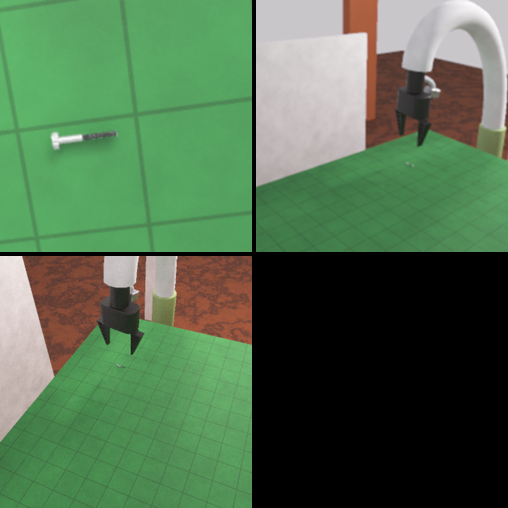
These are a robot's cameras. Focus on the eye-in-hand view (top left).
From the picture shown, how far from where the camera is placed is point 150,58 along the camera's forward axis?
0.196 meters

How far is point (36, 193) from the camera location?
208 millimetres

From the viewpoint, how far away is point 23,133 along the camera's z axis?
200mm

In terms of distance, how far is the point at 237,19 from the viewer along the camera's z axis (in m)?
0.195

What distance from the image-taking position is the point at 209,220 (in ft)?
0.713
